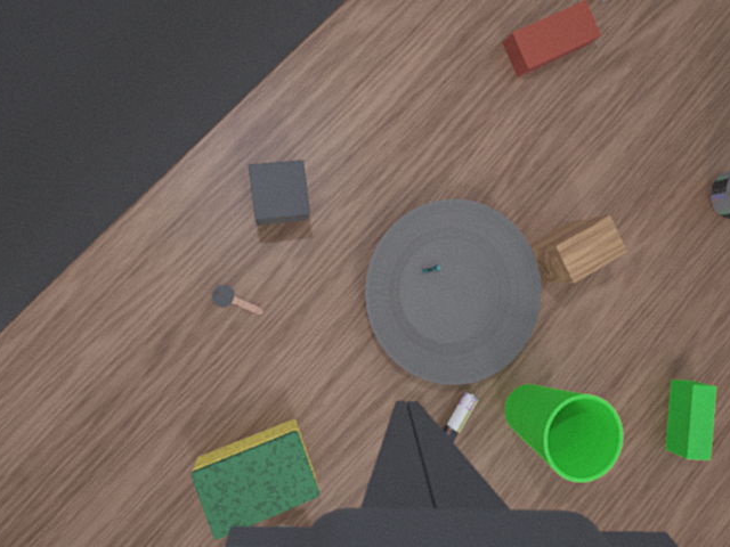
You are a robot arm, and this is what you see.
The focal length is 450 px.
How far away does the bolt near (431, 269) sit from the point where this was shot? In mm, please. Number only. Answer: 449
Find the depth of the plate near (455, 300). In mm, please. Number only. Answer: 459
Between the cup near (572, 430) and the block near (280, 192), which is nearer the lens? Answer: block
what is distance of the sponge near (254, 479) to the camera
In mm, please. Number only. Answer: 386
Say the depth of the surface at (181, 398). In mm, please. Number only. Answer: 407
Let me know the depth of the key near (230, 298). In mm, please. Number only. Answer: 413
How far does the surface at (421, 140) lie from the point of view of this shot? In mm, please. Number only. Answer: 456
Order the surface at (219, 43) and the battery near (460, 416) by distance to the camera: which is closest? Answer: battery near (460, 416)
